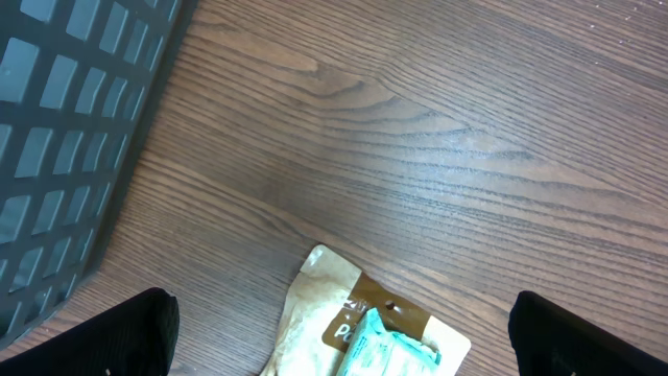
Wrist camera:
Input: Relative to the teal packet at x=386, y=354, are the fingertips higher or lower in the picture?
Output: In the picture, the fingertips appear higher than the teal packet at x=386, y=354.
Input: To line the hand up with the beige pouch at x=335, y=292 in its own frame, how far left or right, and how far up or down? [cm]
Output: Move 0.1cm left and 11.7cm down.
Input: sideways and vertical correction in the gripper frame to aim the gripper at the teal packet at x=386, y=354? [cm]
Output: The gripper should go 3.7cm right and 14.6cm down.
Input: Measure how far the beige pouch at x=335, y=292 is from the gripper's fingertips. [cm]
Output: Around 17.5cm, I'd say.
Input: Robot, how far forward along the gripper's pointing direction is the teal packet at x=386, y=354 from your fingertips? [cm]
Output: 9.9cm more.
